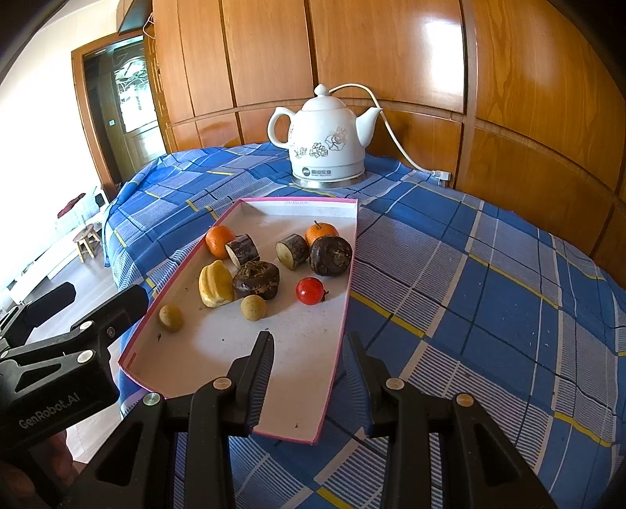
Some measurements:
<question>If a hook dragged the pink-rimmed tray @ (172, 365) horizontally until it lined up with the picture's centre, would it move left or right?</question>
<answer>right</answer>
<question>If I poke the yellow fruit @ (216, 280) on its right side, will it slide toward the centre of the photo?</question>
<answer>no</answer>
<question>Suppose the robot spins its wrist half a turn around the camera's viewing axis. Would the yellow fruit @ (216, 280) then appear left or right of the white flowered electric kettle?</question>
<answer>right</answer>
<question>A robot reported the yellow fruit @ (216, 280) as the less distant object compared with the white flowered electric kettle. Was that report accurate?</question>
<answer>yes</answer>
